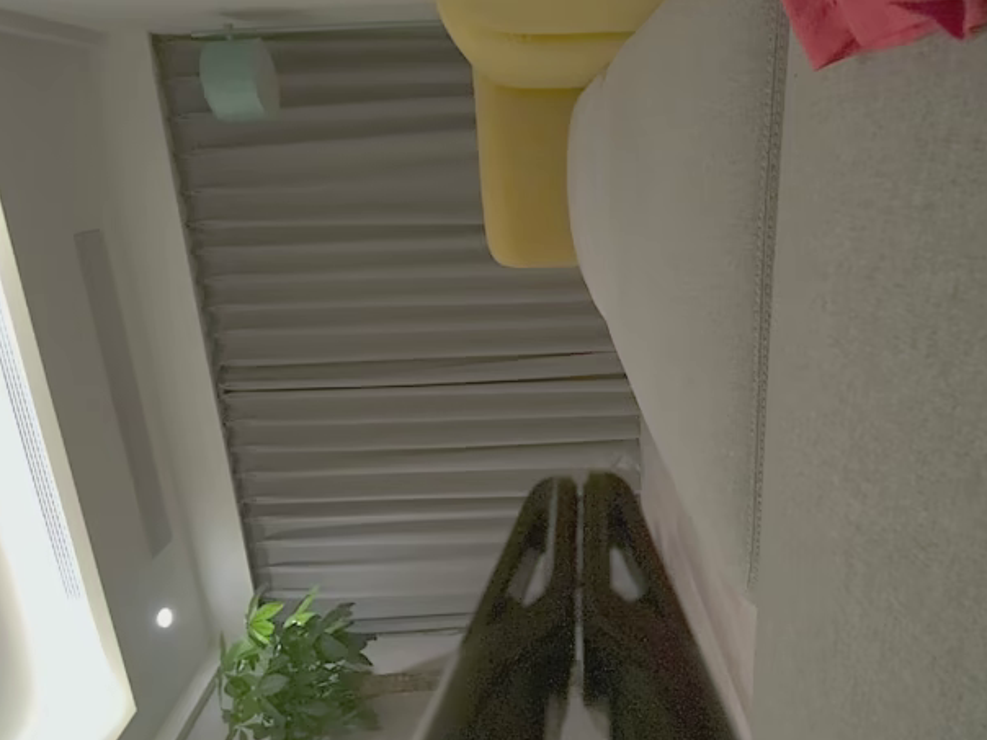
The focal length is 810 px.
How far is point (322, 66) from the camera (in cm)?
343.7
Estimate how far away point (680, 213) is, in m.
0.702
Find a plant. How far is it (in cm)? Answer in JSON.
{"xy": [290, 672], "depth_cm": 336.2}
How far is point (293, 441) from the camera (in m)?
3.996
